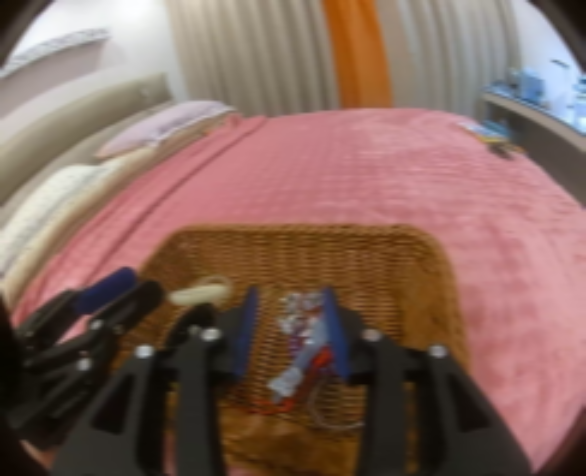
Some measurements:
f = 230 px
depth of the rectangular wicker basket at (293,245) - 204 mm.
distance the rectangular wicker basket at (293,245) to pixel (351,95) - 1725 mm.
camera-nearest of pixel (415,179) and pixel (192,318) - Pixel (192,318).
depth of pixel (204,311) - 170 mm.
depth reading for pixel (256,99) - 1629 mm.
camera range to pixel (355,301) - 189 mm.
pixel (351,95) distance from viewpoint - 1450 mm.
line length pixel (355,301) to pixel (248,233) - 118 mm.
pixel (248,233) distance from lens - 216 mm.
